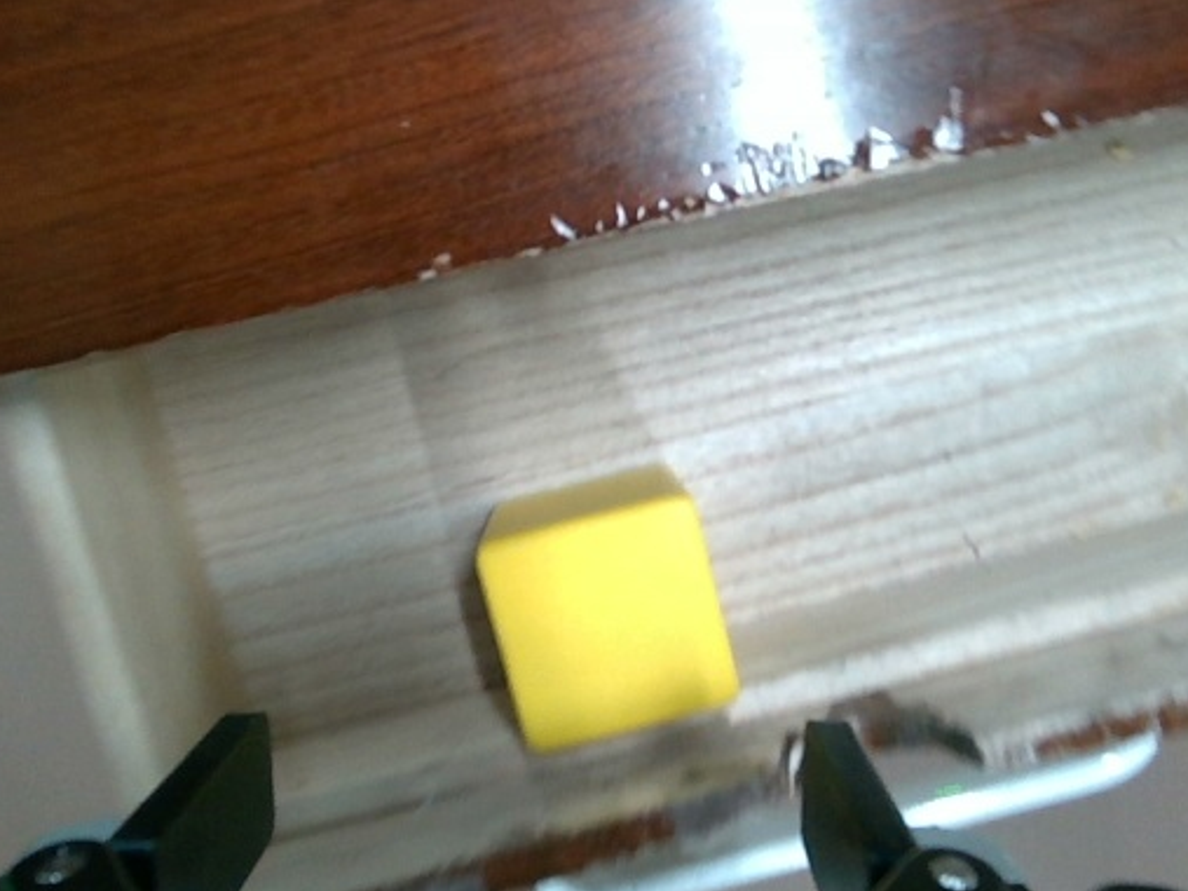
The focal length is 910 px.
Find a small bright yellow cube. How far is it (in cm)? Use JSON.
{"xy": [596, 582], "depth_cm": 19.7}
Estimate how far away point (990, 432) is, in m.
0.245
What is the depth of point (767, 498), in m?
0.244
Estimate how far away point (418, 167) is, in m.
0.151
